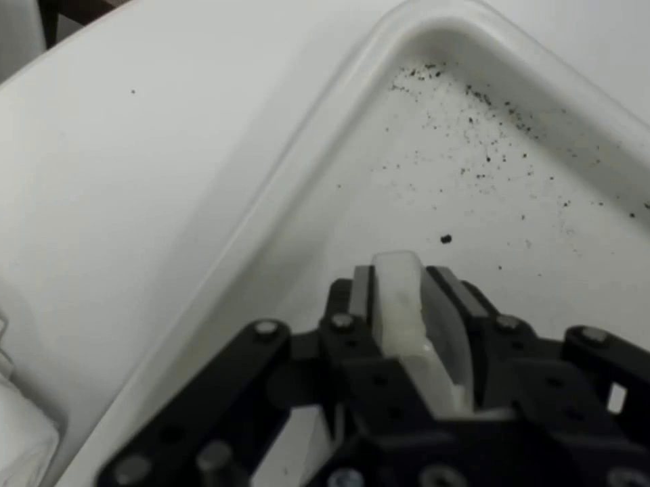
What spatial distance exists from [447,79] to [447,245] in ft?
0.227

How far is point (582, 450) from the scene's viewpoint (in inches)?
3.18

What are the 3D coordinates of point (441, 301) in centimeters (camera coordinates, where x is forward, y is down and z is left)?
(15.5, 1.8, -3.6)

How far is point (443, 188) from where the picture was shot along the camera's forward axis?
213mm

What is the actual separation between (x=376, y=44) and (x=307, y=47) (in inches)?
1.39

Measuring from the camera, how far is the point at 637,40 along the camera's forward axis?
0.208m

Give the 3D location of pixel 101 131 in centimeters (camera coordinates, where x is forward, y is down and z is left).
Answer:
(22.0, -5.0, 10.0)

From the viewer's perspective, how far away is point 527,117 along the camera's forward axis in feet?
0.673

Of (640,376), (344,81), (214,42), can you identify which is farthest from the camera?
(214,42)

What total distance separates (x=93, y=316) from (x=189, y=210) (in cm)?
6.8

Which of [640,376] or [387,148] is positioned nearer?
[640,376]

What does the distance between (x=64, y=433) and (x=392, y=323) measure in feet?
0.595

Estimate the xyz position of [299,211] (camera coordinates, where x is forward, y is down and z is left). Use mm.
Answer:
(216, -14, 11)

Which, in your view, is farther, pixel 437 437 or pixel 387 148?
pixel 387 148

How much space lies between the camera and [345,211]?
21.6 cm

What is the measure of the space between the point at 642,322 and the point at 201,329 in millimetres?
188

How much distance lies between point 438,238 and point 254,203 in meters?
0.080

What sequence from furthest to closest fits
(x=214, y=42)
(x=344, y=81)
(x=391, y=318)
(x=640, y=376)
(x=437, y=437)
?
1. (x=214, y=42)
2. (x=344, y=81)
3. (x=391, y=318)
4. (x=640, y=376)
5. (x=437, y=437)

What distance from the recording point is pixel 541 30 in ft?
0.686

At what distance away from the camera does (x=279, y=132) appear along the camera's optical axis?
0.215 meters

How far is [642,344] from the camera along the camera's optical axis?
21.8 centimetres

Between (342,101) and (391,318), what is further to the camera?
(342,101)

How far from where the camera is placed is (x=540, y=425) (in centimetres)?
9.4
